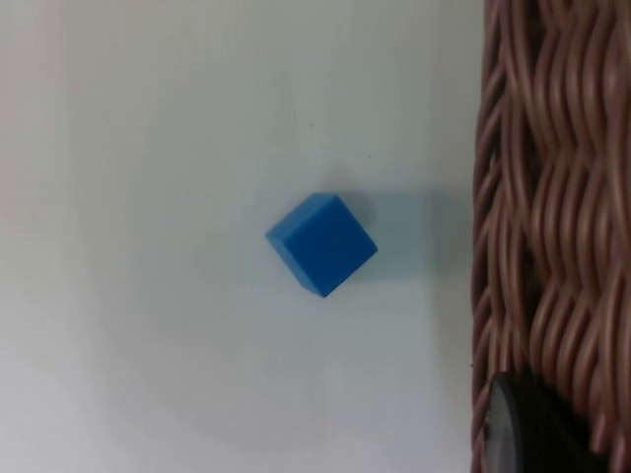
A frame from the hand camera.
1. How far does the small blue block at pixel (320, 243) sit from the surface at (96, 115)?
100 millimeters
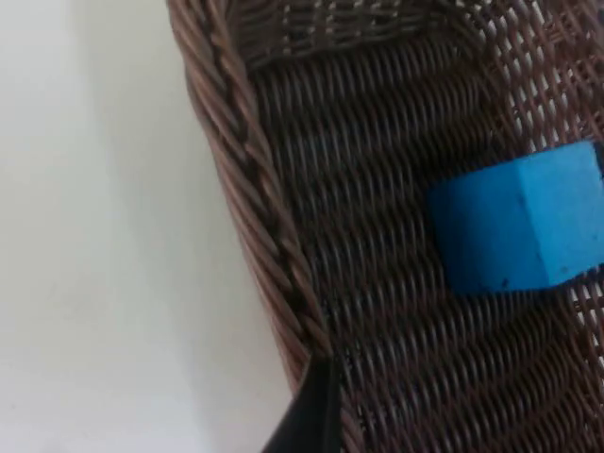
2. How far does the surface at (50, 48) sit from the rim braid at pixel (249, 178)?
106 millimeters
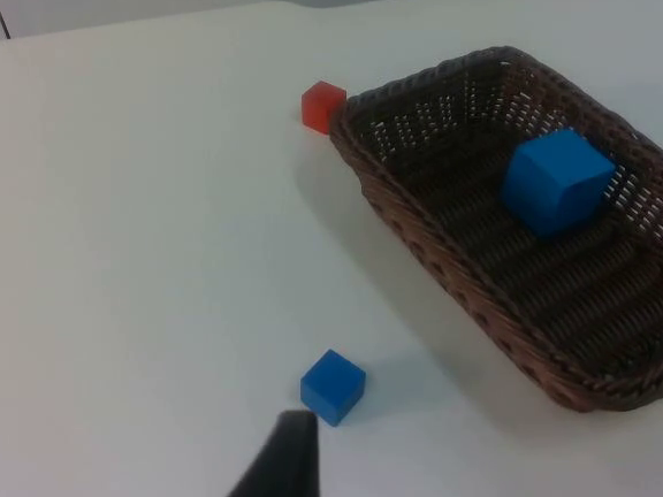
3. How far does the dark brown wicker basket at pixel (424, 250) sit from the small red cube at pixel (322, 104)?
187 millimeters
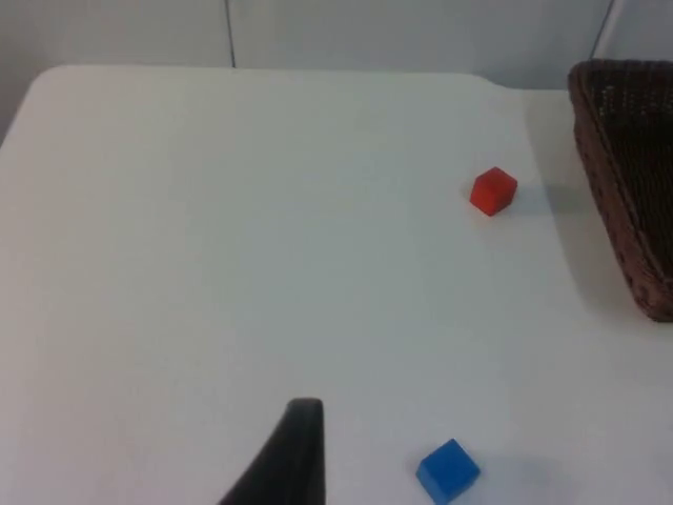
4. How far does the blue block at pixel (447, 470) sit from the red block at pixel (491, 192)?
258 millimeters
